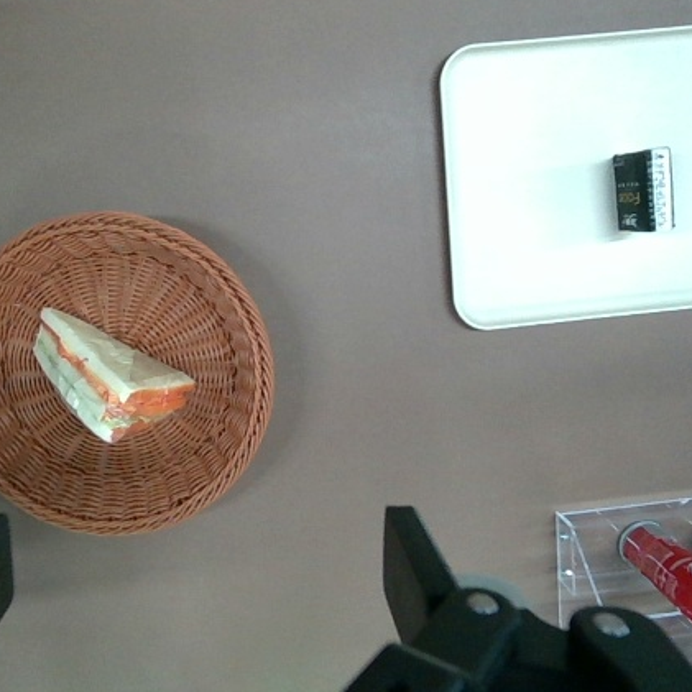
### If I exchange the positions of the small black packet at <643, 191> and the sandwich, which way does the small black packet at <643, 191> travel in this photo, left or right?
left

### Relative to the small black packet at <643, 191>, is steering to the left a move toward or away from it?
away from

